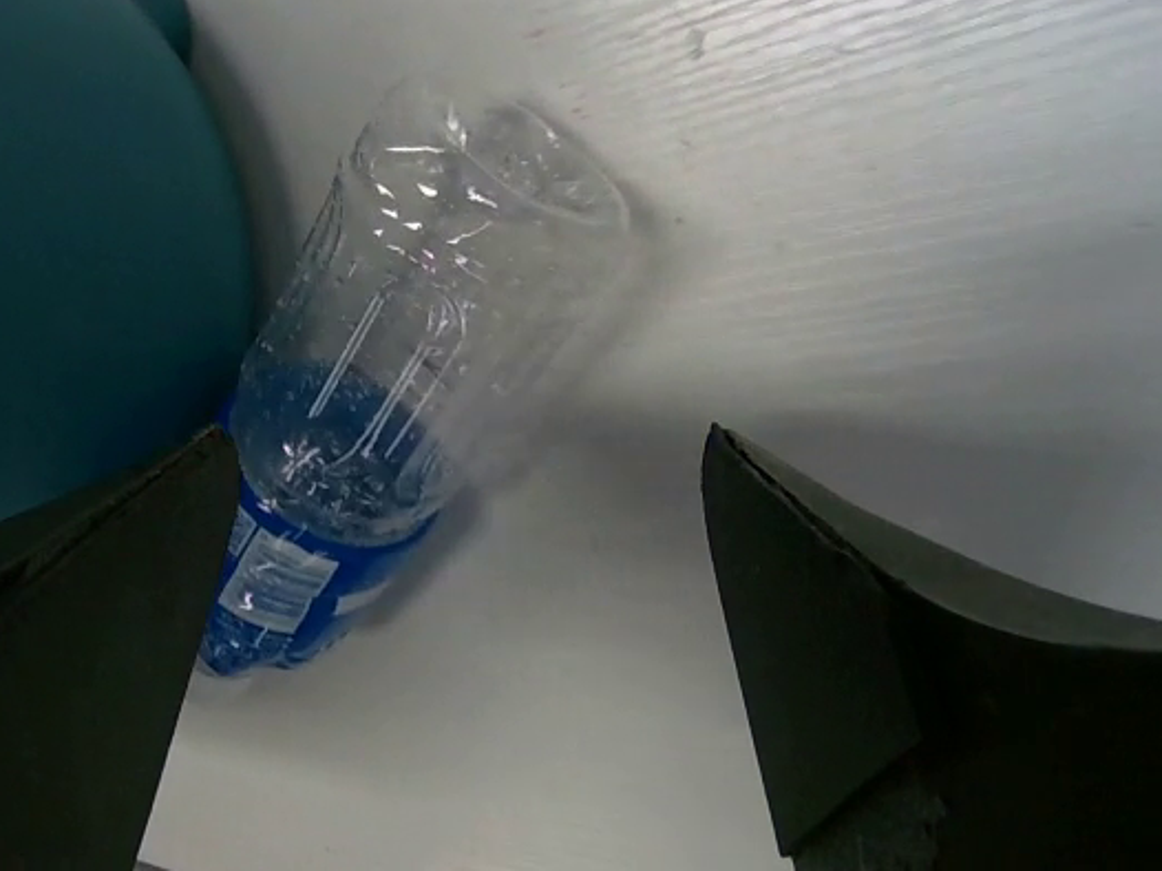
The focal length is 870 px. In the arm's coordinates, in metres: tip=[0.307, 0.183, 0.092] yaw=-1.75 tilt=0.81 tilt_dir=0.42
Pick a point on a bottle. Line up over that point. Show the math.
Bottle: pixel (365, 441)
Going straight down, the gripper lands at: (646, 355)
Error right in the picture ≈ -0.050 m
Error up in the picture ≈ -0.017 m
Picture right, in the arm's axes = (cos(yaw), sin(yaw)) = (cos(-1.75), sin(-1.75)) = (-0.178, -0.984)
Picture up, in the arm's axes = (-sin(yaw), cos(yaw)) = (0.984, -0.178)
Move = error right × picture right + error up × picture up = -0.050 × (-0.178, -0.984) + (-0.017) × (0.984, -0.178) = (-0.008, 0.052) m
Goal = tip + move = (0.307, 0.183) + (-0.008, 0.052) = (0.299, 0.235) m
Distance to move = √((-0.008)² + 0.052²) = 0.053 m
Lined up already (within 0.02 m)? 0.053 ≥ 0.02, so no
